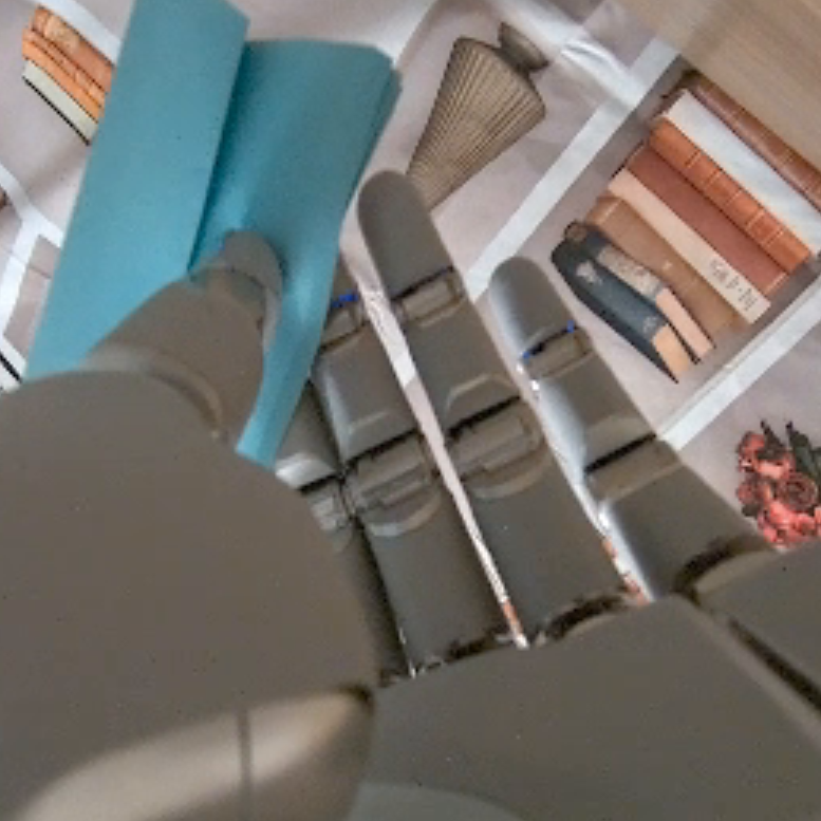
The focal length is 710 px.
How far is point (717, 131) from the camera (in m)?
0.443
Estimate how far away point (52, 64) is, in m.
0.620
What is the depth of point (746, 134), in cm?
43.7
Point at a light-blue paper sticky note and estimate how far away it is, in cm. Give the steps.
Position in the image: (242, 125)
Edge pixels: (90, 165), (335, 242)
Apparent span = sqrt((335 - 90)**2 + (242 - 165)**2) = 257 px
Actual span ~ 4.6 cm
Distance from the camera = focal length * actual span / apparent span = 710 * 4.6 / 257 = 12.7 cm
